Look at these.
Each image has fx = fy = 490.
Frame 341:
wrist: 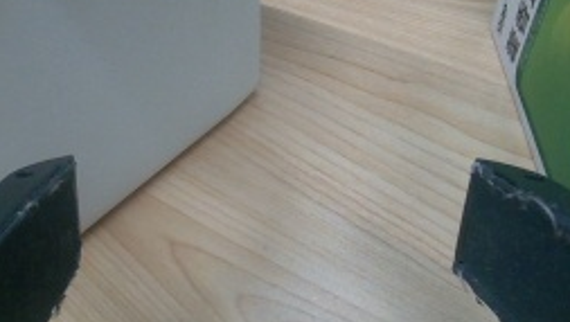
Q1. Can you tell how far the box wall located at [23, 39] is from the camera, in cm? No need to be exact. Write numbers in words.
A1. eleven centimetres

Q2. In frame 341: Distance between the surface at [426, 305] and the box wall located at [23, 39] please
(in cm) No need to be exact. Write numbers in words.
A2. thirteen centimetres

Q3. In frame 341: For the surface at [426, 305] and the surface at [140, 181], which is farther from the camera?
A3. the surface at [140, 181]

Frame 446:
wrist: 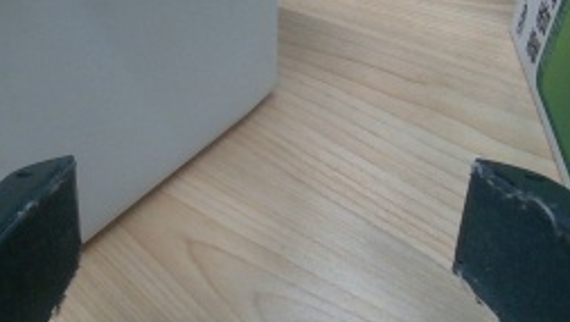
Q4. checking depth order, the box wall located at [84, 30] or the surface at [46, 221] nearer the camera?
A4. the surface at [46, 221]

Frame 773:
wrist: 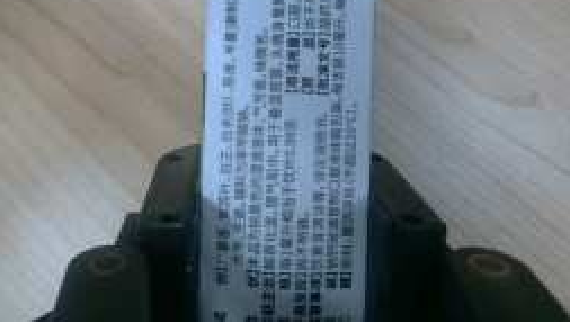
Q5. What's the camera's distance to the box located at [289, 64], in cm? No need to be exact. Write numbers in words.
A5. eight centimetres

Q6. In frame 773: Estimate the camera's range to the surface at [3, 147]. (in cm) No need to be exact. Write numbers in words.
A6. seventeen centimetres

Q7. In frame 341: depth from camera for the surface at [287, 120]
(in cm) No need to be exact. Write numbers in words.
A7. twenty-one centimetres

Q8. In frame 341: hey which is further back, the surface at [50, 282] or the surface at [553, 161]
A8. the surface at [553, 161]

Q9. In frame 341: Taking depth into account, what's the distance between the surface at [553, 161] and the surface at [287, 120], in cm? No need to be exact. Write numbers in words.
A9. ten centimetres

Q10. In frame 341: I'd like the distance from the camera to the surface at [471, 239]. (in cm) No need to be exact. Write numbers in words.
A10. ten centimetres

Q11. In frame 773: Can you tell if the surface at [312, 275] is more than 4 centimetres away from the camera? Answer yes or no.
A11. yes

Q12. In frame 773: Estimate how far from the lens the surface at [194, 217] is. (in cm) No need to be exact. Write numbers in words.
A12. eight centimetres

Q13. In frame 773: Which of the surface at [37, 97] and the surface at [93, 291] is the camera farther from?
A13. the surface at [37, 97]

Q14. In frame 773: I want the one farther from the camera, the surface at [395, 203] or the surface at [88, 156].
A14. the surface at [88, 156]

